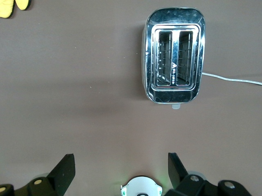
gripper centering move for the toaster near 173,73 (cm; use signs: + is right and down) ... [+12.5, -9.6]
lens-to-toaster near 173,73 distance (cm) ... 42.5
